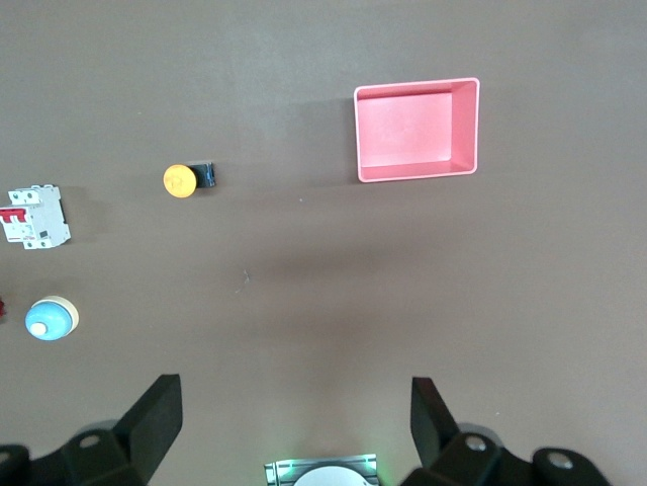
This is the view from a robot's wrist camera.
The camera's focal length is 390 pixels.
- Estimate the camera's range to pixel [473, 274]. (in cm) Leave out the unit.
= 59
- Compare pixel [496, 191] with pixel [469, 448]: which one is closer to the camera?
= pixel [469, 448]
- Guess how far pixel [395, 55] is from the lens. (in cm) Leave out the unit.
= 50
